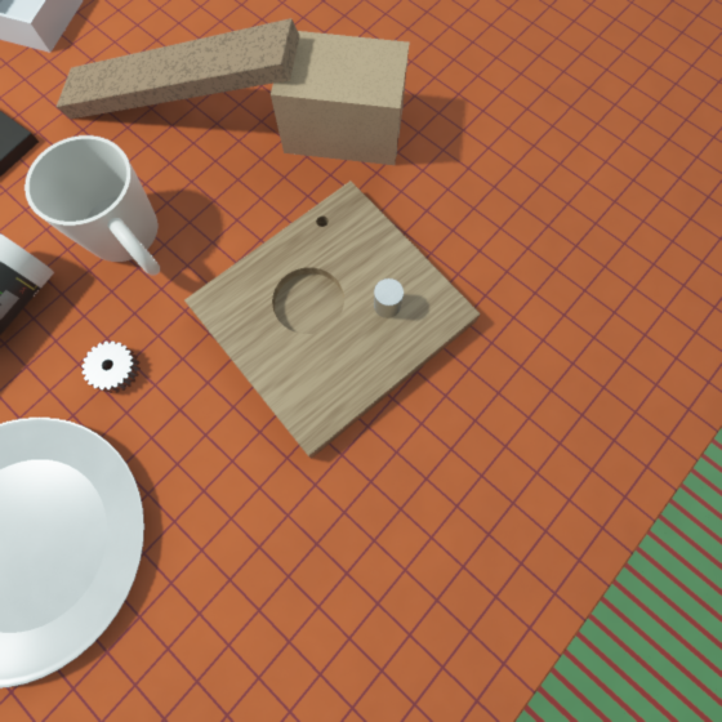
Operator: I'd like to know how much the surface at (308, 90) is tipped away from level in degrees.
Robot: 0
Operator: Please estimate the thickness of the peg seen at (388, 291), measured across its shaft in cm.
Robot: 2
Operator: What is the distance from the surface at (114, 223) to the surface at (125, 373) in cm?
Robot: 10
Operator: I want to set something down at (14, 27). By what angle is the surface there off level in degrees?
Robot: 90
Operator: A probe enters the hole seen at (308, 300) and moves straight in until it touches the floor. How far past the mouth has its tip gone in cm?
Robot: 1
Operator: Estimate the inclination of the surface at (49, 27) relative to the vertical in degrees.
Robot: 0
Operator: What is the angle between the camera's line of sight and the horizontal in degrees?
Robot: 74
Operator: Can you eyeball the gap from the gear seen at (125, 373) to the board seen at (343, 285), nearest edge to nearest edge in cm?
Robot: 5
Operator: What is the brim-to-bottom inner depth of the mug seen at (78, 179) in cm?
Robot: 6
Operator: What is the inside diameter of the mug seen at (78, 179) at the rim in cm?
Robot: 7
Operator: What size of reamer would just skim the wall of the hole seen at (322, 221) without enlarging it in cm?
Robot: 1
